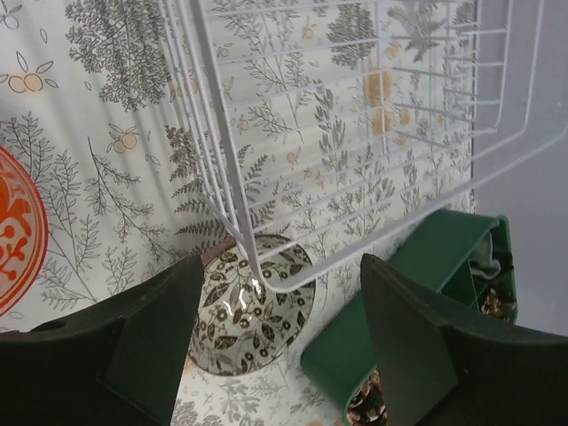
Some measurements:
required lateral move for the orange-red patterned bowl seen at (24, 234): left
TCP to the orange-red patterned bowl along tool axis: 3.0cm
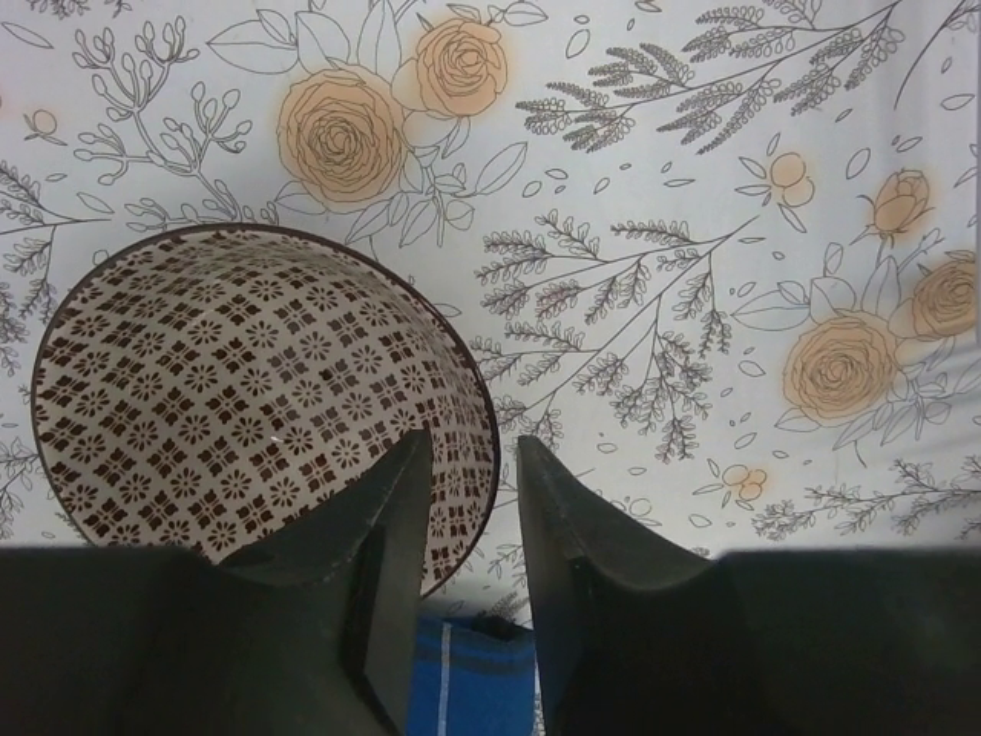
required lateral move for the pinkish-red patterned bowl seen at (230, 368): left
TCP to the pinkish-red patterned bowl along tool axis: 4.3cm
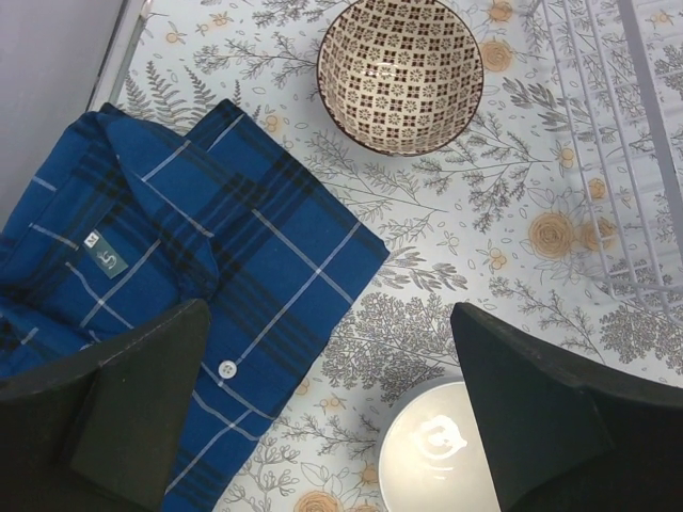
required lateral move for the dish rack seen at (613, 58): right
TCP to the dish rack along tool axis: 28.6cm
